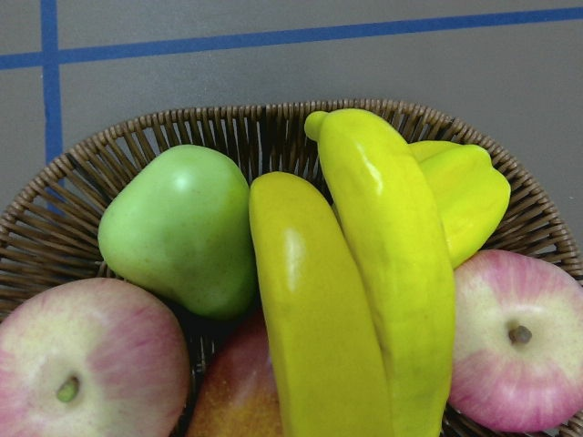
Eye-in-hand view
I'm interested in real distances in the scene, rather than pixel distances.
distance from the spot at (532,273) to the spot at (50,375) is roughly 19.8 cm
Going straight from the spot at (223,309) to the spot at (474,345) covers 10.9 cm.
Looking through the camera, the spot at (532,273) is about 18.2 cm away.
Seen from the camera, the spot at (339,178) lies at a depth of 16.0 cm.
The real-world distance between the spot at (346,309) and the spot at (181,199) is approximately 8.2 cm.
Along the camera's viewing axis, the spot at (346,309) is 14.1 cm out.
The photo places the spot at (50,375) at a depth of 15.4 cm.
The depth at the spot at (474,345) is 17.3 cm.
